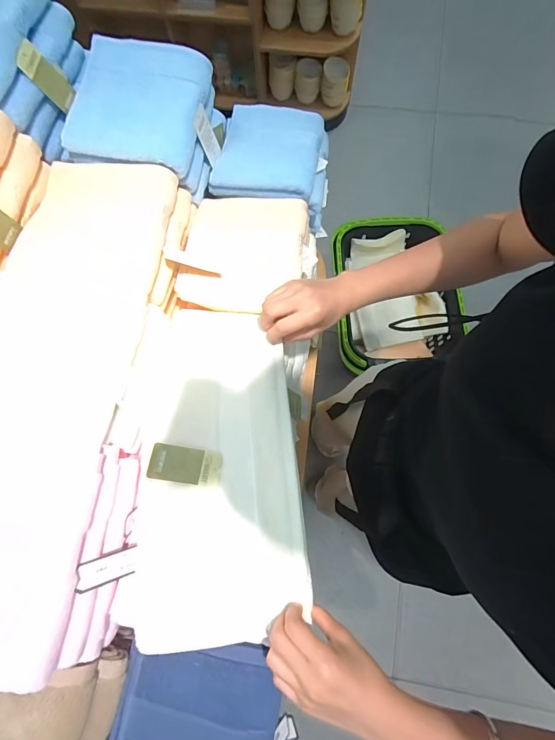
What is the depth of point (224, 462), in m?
0.390
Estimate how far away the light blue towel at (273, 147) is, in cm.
56.9
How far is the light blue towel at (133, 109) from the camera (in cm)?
52.1
